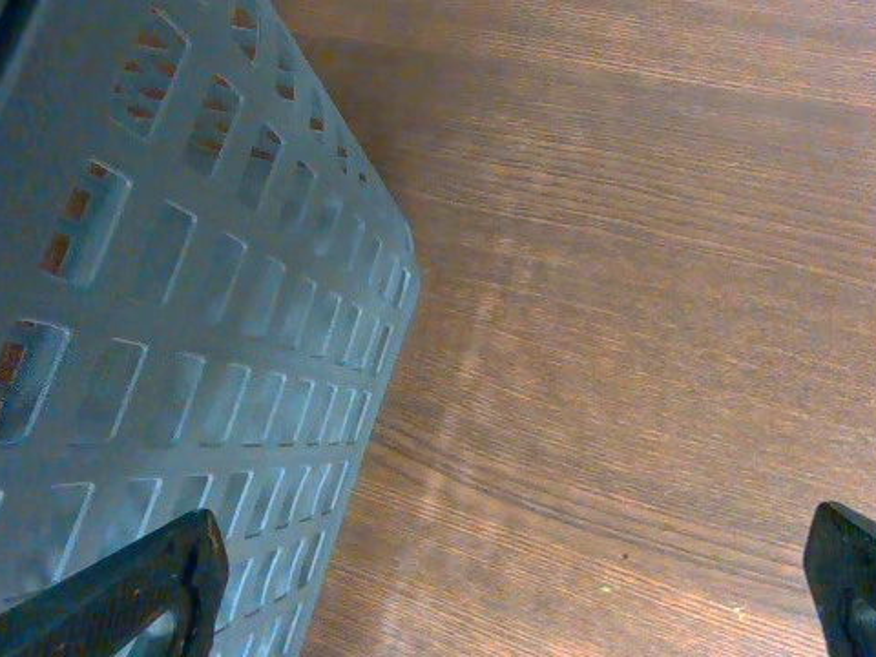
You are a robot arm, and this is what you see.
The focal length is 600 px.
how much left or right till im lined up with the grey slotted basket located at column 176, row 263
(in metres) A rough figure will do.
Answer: left: 0.09 metres
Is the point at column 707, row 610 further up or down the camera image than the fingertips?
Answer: down
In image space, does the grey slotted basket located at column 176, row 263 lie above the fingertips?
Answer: yes
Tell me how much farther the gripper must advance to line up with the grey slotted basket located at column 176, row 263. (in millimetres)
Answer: about 78 millimetres
